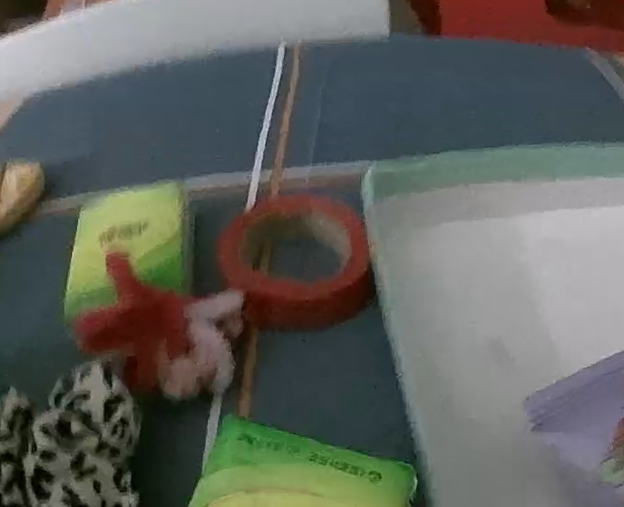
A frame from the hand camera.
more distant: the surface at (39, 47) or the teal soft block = Teal soft block not visible
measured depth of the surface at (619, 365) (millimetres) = 129
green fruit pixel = Green fruit not found
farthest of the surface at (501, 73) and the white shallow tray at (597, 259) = surface at (501, 73)
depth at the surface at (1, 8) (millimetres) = 544
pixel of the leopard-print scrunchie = (57, 486)
